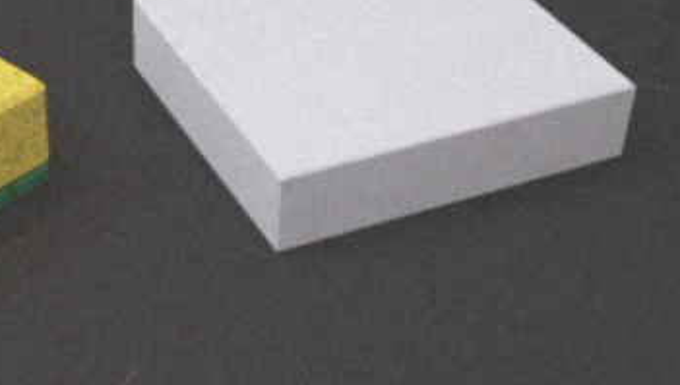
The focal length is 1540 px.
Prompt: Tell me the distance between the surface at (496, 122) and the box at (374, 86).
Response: 0.037 metres

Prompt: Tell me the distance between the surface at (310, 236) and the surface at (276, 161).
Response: 0.026 metres

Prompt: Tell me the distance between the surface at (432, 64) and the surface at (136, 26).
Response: 0.095 metres

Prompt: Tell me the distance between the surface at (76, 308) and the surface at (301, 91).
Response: 0.092 metres

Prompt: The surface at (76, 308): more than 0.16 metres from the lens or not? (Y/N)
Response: Y

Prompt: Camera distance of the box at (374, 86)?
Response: 0.444 metres

